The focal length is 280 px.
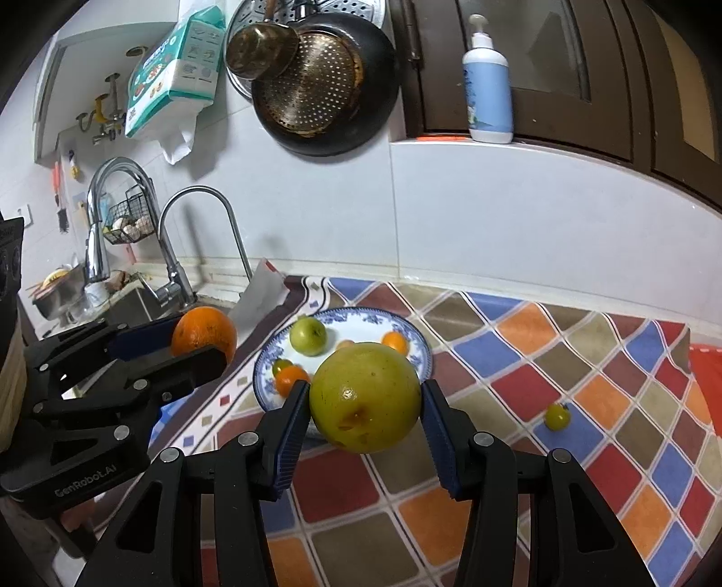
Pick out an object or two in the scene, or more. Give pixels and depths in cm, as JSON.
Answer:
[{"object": "large yellow-green fruit", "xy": [364, 398], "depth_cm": 9.7}]

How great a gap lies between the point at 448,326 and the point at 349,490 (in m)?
0.25

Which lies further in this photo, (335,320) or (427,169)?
(335,320)

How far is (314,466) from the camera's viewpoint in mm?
229

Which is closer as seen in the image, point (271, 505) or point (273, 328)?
point (271, 505)

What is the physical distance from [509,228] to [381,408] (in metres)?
0.32

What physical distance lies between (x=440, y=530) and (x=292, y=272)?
449mm

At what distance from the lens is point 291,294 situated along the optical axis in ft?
1.59

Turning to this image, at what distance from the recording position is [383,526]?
17.5cm

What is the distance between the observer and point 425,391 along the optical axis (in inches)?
4.19

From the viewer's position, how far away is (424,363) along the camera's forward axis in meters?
0.31

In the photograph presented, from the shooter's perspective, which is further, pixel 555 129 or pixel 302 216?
pixel 302 216

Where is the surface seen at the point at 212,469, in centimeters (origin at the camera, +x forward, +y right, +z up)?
(6.5, -4.6, -4.8)

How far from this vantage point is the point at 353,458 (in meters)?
0.23

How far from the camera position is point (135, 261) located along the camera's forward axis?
0.82 metres

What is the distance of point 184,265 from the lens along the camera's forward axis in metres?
0.64

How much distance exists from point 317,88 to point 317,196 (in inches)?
6.75

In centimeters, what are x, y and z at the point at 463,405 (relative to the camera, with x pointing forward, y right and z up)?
(26.8, 10.3, -10.0)
